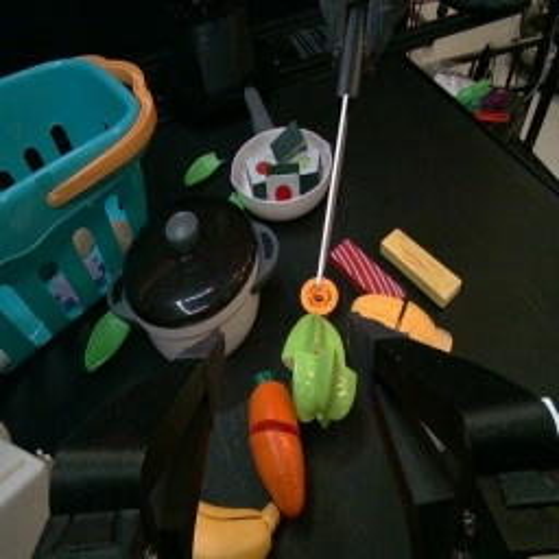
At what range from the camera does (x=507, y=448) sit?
0.071 metres

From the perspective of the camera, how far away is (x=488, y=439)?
72 millimetres

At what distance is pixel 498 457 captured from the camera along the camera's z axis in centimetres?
7.1

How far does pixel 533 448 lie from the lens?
72mm

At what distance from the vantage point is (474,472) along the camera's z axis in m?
0.071

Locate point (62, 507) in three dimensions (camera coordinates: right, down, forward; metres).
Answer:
(-0.044, 0.034, 0.068)

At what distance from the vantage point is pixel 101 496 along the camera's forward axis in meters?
0.068

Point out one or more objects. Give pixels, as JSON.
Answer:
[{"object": "knife", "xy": [339, 132]}]

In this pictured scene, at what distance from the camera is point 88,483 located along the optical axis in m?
0.068

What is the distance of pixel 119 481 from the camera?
6.8 cm
